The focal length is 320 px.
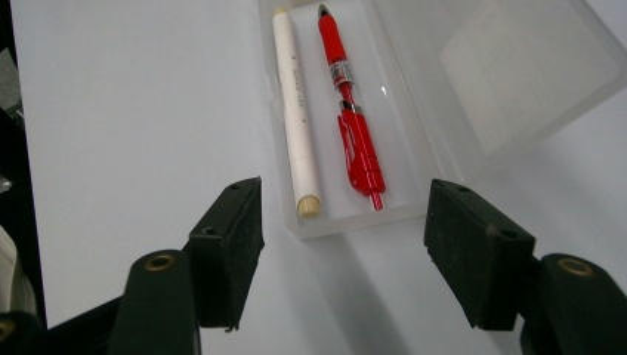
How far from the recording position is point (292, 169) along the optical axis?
168 millimetres

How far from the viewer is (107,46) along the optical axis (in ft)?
0.81

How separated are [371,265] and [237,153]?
9.7 cm

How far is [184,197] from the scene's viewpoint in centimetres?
17.9

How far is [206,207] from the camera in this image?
0.17 m

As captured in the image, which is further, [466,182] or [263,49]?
[263,49]

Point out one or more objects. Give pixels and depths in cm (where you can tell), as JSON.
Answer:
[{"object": "clear plastic pencil case", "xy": [404, 138]}, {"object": "white stick-shaped pen", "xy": [296, 111], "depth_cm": 18.1}]

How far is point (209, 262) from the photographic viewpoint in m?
0.07

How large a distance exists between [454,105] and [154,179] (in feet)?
0.57

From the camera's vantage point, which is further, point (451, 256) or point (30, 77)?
point (30, 77)

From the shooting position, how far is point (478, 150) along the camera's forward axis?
12.7cm

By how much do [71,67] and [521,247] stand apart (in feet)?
0.99

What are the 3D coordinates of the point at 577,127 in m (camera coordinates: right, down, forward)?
(0.133, -0.025, 0.161)

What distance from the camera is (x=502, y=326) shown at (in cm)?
7.3

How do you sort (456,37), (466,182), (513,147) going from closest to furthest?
(513,147)
(456,37)
(466,182)

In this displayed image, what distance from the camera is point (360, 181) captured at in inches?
6.20

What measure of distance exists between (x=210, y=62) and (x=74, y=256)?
143 millimetres

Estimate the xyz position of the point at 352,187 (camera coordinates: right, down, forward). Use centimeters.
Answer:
(2.0, 0.5, 16.0)
